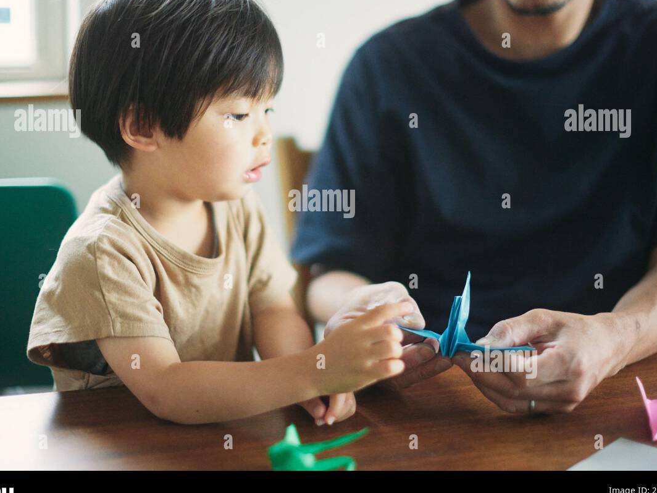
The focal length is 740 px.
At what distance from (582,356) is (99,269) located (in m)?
0.46

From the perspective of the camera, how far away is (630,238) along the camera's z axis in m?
1.08

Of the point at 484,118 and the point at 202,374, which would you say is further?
the point at 484,118

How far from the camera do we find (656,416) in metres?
0.66

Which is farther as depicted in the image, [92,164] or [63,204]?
[92,164]

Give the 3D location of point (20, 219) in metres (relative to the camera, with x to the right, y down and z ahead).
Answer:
(-0.44, -0.04, 1.04)

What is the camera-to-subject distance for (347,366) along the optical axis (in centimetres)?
62

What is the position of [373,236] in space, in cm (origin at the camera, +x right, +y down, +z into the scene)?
(7, -2, 116)

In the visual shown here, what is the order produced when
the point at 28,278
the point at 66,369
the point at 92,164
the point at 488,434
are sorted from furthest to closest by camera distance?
the point at 92,164 > the point at 28,278 > the point at 66,369 > the point at 488,434

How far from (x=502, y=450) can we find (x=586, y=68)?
28.9 inches

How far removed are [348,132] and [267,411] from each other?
61 cm

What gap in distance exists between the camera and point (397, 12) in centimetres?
184

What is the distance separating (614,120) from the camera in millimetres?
1106

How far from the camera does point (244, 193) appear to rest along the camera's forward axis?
0.81 meters

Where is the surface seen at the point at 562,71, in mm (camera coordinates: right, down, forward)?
(362, -271, 1139)

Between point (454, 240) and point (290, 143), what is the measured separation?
32 cm

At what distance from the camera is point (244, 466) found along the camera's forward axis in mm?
585

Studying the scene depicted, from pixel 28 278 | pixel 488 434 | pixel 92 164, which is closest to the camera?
pixel 488 434

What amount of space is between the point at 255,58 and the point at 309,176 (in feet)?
1.38

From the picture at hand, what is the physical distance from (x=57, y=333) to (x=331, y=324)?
10.8 inches

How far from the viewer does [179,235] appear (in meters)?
0.84

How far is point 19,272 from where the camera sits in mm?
1045

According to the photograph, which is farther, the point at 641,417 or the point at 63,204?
the point at 63,204
